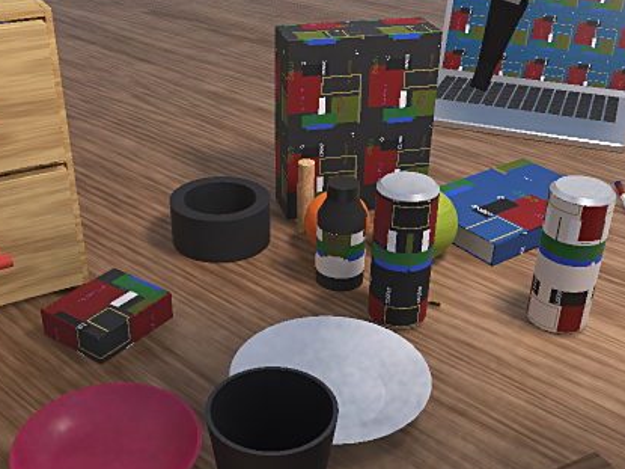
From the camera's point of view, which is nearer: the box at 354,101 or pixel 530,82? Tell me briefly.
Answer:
The box at 354,101 is closer to the camera.
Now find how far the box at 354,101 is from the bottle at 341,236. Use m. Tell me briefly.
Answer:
About 0.179 m.
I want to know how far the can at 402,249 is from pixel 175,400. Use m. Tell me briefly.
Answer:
It comes to 0.225 m.
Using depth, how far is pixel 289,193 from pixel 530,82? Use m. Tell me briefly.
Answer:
About 0.573 m, straight-line.
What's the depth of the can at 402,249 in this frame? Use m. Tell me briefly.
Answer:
Its depth is about 0.685 m.
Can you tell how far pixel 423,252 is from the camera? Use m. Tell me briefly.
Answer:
Depth: 0.692 m.
